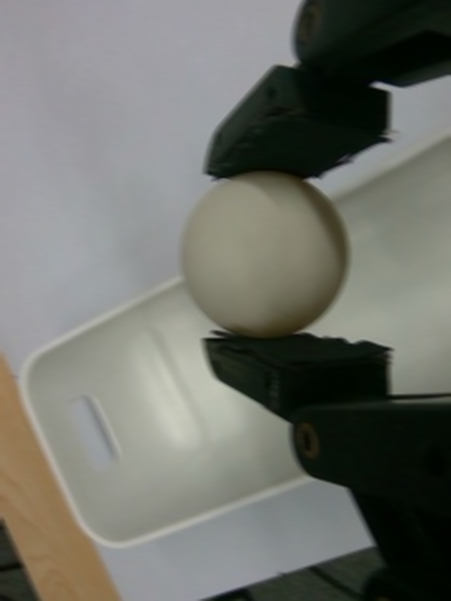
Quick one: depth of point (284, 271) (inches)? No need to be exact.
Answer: 4 inches
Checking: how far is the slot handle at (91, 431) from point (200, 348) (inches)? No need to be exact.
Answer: 4 inches
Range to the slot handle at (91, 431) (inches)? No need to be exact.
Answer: 12 inches
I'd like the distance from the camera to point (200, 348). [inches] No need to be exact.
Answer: 10 inches
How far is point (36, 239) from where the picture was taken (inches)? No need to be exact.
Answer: 12 inches
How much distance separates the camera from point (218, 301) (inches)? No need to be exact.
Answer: 4 inches
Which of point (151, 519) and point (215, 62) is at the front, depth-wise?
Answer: point (151, 519)
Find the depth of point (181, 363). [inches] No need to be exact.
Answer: 11 inches
